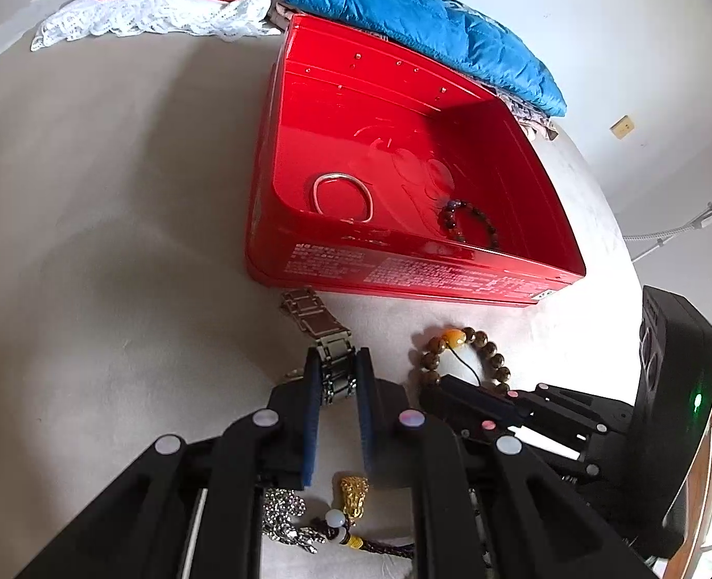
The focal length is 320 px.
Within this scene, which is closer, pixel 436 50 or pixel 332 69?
pixel 332 69

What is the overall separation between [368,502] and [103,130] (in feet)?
0.968

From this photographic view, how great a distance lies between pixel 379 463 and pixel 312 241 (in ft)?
0.297

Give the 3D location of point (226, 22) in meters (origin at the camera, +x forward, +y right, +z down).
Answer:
(0.235, -0.137, -0.293)

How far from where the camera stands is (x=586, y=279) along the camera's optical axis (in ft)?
1.161

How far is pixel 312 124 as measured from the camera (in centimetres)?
23.4

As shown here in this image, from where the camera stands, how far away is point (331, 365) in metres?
0.116

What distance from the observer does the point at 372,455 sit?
0.235 ft

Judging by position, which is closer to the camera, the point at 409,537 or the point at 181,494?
the point at 181,494

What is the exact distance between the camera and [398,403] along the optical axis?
8.8 centimetres

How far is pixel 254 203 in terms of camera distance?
157 mm

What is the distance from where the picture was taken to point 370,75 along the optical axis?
0.267 m

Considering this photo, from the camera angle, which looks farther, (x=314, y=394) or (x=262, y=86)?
(x=262, y=86)

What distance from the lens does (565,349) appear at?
271 millimetres

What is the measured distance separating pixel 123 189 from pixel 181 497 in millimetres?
175

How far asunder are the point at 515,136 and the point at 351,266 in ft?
0.853

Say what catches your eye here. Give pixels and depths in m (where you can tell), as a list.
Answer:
- gold charm (355, 496): 0.141 m
- silver bangle (342, 196)
- blue jacket (419, 19): 0.282 m
- dark bead bracelet (470, 221)
- metal link watch band (321, 323)
- red tin box (387, 268): 0.160 m

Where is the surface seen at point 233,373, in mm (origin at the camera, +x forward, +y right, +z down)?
(143, -59, 41)
